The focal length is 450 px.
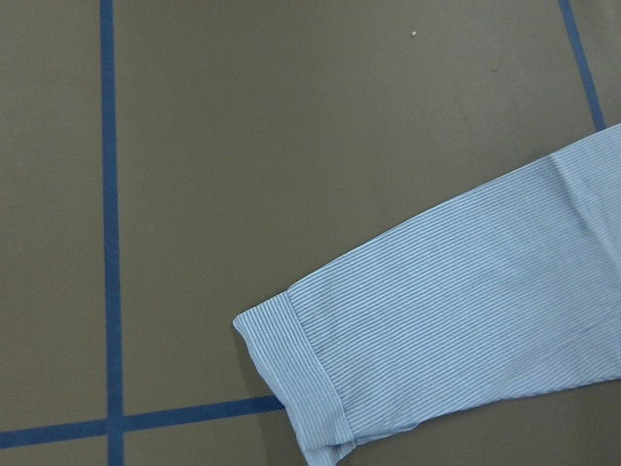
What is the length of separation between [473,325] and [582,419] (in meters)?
0.104

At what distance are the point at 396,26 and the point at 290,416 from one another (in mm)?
318

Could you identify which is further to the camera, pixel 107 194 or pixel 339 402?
pixel 107 194

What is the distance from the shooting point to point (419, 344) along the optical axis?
32.4 cm

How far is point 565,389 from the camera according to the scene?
1.087 ft

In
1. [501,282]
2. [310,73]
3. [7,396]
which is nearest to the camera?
[7,396]

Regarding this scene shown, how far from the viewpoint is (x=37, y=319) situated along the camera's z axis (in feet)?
0.981

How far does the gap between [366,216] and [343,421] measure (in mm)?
146

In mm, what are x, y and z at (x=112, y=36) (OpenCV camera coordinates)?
(-155, -155, 350)

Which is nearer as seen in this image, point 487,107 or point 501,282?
point 501,282

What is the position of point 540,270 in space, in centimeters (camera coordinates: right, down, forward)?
(17.7, 2.7, 34.7)

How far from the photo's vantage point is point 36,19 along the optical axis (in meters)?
0.346

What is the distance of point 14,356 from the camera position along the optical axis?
0.292 m

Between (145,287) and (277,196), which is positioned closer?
(145,287)

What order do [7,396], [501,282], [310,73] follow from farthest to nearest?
1. [310,73]
2. [501,282]
3. [7,396]

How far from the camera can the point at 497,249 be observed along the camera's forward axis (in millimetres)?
347

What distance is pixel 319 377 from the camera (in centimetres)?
30.1

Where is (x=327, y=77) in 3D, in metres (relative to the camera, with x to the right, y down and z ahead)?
(0.013, -0.128, 0.364)

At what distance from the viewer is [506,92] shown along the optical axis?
380 mm

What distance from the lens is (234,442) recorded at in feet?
0.976

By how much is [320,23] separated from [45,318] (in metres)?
0.305

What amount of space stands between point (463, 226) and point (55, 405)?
0.309 m

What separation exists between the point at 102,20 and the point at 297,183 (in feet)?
0.655
